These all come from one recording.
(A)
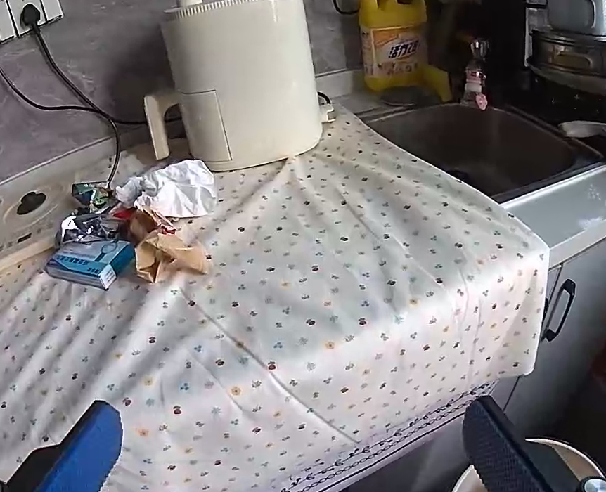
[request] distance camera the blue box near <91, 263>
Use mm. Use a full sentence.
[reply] The estimated depth of the blue box near <91, 263> from the camera is 468mm.
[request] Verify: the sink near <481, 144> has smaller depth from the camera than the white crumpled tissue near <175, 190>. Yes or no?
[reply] No
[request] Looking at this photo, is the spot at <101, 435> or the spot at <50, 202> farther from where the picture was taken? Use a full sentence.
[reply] Between the spot at <50, 202> and the spot at <101, 435>, the one that lies farther from the camera is the spot at <50, 202>.
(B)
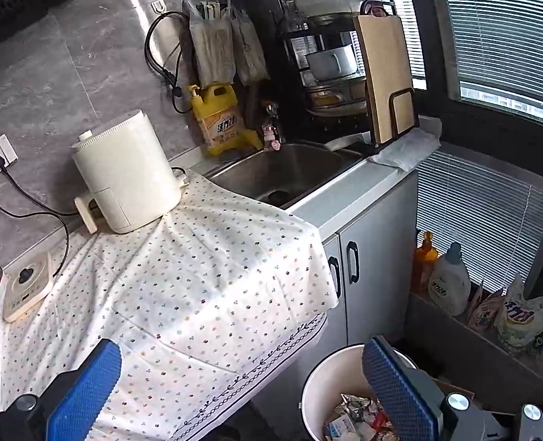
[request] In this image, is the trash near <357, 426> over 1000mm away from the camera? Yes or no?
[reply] No
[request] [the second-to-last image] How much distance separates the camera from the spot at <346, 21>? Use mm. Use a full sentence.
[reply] Looking through the camera, the spot at <346, 21> is about 792mm away.
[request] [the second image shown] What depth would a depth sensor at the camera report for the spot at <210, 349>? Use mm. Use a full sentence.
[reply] The camera is separated from the spot at <210, 349> by 463mm.
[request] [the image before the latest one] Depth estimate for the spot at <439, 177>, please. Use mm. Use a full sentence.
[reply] Relative to the camera, the spot at <439, 177> sits at a depth of 534mm.
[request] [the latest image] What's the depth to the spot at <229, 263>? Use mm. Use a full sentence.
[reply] The spot at <229, 263> appears at a camera distance of 517mm.
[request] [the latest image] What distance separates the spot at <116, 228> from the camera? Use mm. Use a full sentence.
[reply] The spot at <116, 228> appears at a camera distance of 686mm.
